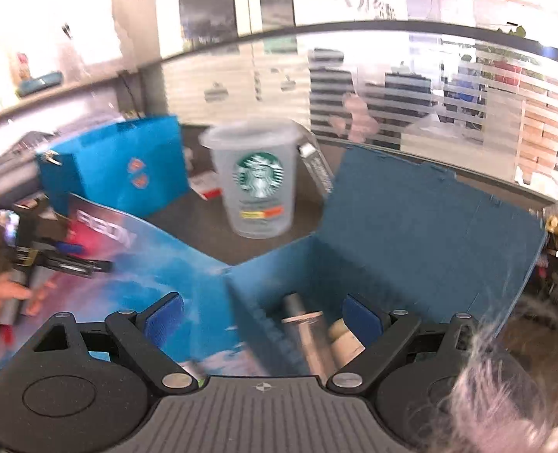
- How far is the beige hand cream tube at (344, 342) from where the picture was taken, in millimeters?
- 252 mm
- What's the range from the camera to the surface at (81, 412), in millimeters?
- 37 mm
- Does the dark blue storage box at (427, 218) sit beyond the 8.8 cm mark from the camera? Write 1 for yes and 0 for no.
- 1
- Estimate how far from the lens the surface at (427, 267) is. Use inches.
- 8 in
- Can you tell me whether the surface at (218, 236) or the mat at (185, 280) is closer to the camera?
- the mat at (185, 280)
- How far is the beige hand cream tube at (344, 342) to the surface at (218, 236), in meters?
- 0.32 m
